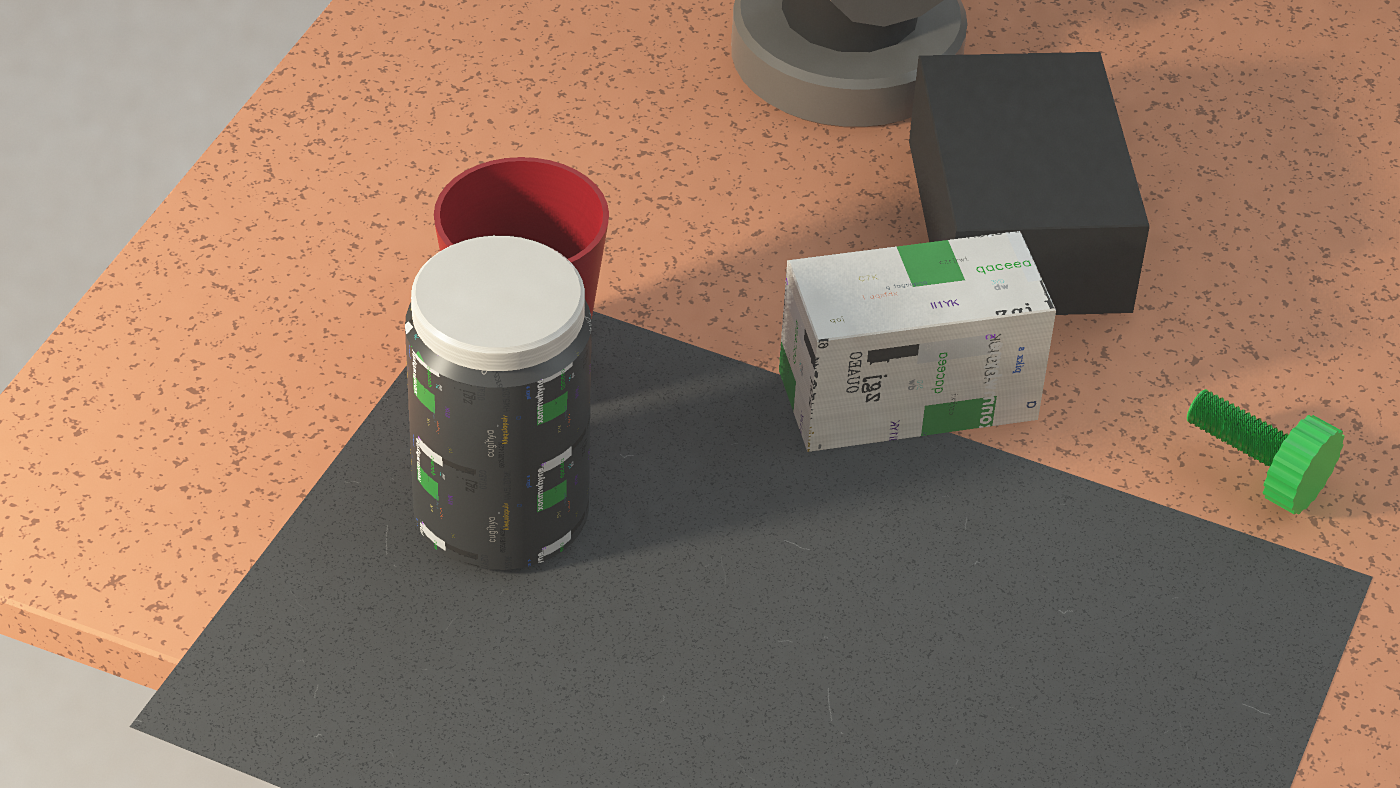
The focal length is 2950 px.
Please report the distance between the lens and the jar seen at [499, 402].
It's roughly 1.35 meters from the lens.
Tell which is farther away: the spot at [659, 116] or the bolt seen at [1284, 454].
The spot at [659, 116] is more distant.
If I'm looking through this camera, how far away is the box seen at [914, 340]?
Close to 1.46 meters.
Say the depth of the spot at [410, 131].
Somewhere near 1.67 meters.
How far is the spot at [1333, 179] from where the picture was taken?
1.67 meters, roughly.
hey which is further back, the spot at [1193, 133] or the spot at [989, 646]
The spot at [1193, 133] sits farther back.
Let me know the depth of the spot at [1278, 447].
Its depth is about 1.47 meters.
